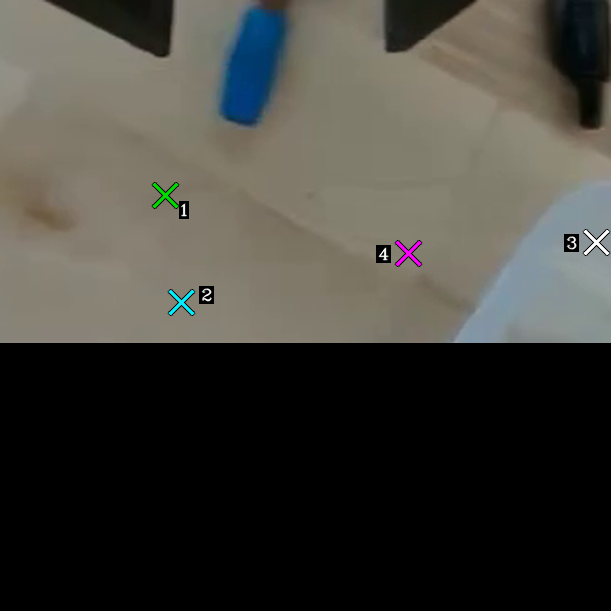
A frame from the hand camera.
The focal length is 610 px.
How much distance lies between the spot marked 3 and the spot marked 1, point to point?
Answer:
The Euclidean distance from the spot marked 3 to the spot marked 1 measures 9.4 centimeters.
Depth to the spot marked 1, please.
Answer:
The distance from the camera to the spot marked 1 is 13.7 centimeters.
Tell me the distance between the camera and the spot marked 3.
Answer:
The distance between the lens and the spot marked 3 is 12.8 centimeters.
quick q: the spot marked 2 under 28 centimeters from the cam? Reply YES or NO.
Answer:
YES
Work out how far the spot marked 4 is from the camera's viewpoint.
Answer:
The image puts the spot marked 4 at a depth of 13.0 centimeters.
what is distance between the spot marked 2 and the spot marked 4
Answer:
The spot marked 2 and the spot marked 4 sit about 4.9 centimeters from each other.
